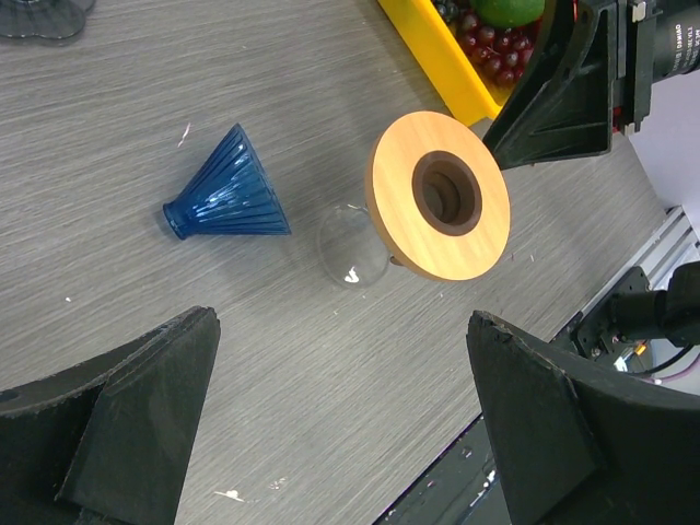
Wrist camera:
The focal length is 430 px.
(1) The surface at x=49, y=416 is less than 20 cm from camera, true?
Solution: yes
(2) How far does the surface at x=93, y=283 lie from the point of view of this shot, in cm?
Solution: about 31.0 cm
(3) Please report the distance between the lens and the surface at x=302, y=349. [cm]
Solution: about 37.5 cm
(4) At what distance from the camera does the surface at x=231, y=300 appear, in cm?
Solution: about 35.4 cm
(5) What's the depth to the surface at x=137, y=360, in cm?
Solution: about 9.6 cm
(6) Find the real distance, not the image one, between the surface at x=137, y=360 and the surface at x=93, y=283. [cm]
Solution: about 25.6 cm
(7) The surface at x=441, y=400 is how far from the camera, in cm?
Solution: about 43.2 cm
